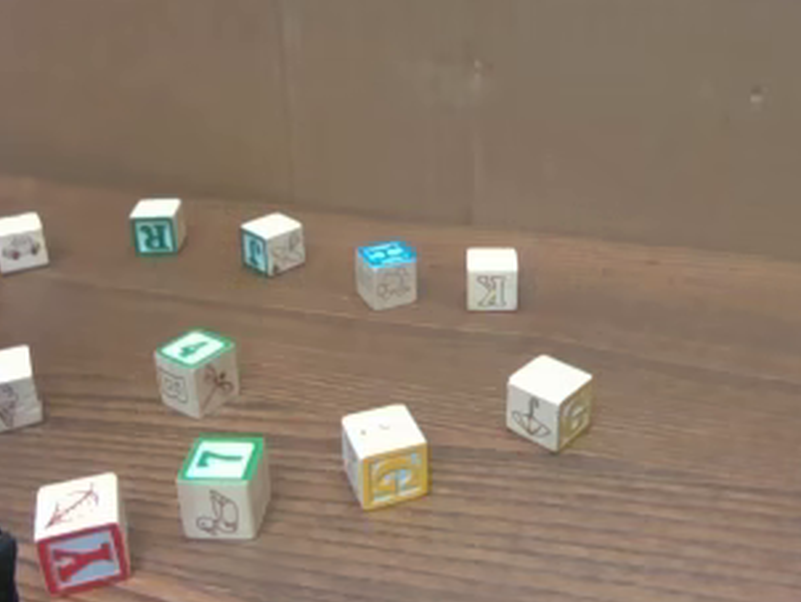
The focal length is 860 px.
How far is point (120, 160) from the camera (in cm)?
73.2
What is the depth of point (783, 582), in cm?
33.6
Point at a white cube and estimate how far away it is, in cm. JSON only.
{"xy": [547, 407], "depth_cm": 40.0}
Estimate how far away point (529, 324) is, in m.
0.517
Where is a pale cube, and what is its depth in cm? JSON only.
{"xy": [224, 473], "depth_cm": 34.4}
